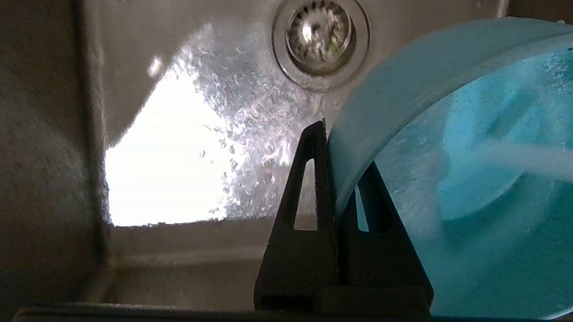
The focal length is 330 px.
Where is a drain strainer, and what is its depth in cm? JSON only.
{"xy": [320, 26], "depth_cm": 36.8}
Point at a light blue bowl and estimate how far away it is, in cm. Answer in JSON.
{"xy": [494, 162], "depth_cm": 15.0}
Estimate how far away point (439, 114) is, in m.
0.139
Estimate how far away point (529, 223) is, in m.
0.147
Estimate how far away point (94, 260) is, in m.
0.343
